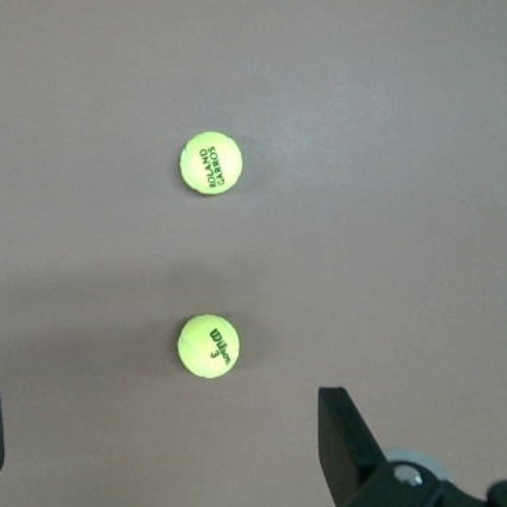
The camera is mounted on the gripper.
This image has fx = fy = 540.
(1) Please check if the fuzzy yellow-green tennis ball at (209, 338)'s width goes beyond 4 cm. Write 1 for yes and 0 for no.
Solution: 1
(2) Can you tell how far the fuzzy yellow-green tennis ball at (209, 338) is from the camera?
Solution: Roughly 22.4 in from the viewpoint.
